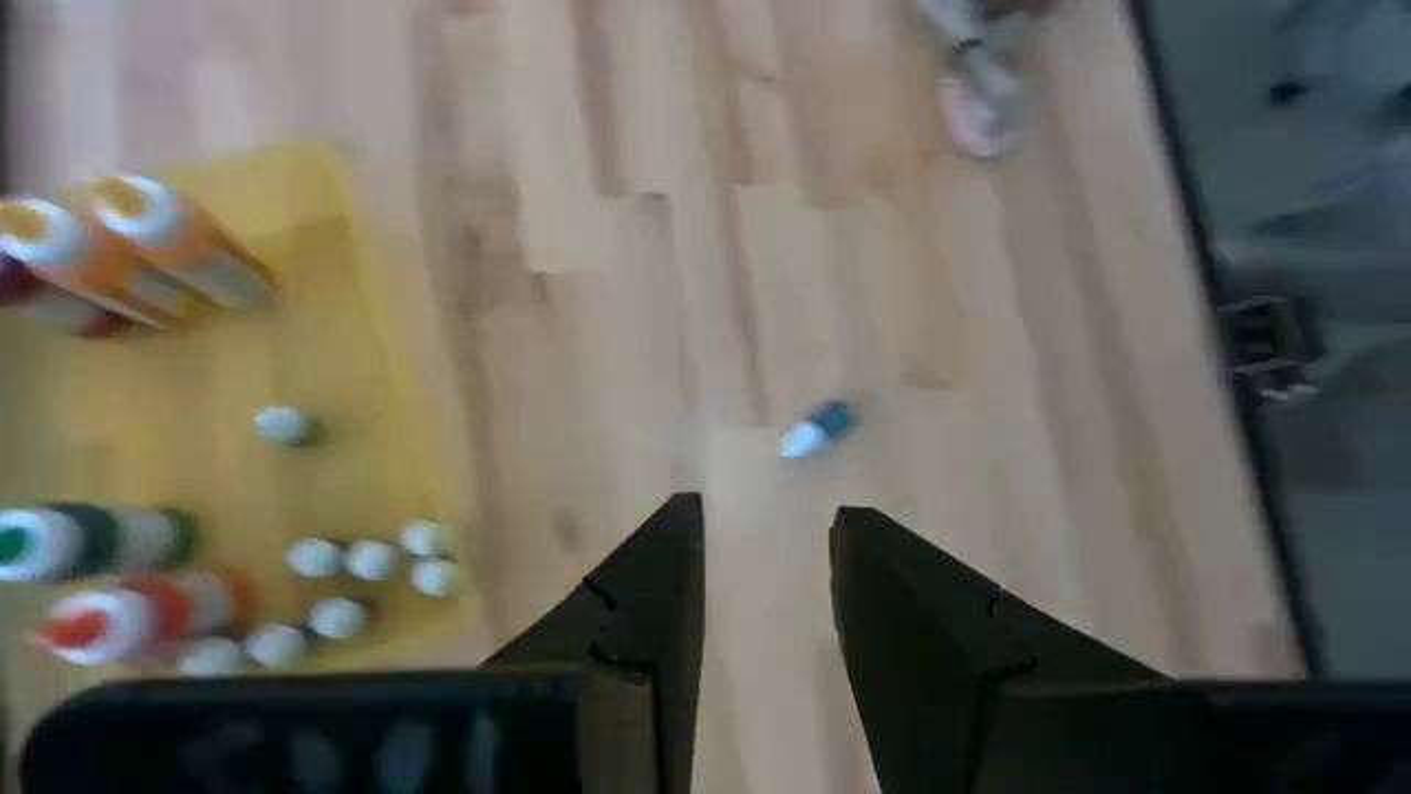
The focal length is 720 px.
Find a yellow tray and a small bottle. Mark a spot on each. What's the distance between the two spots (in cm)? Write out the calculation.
Yellow tray: pixel (135, 409), depth ≈ 38.0 cm
Small bottle: pixel (173, 232), depth ≈ 31.6 cm
Offset in the image plane ≈ 10.5 cm
Depth offset = 38.0 − 31.6 = 6.4 cm
Straight-line distance = √(offset in the image plane² + depth offset²) = √(10.5² + 6.4²) = 12.3 cm
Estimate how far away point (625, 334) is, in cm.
42.8
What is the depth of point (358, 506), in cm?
38.9
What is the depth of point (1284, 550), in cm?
46.8
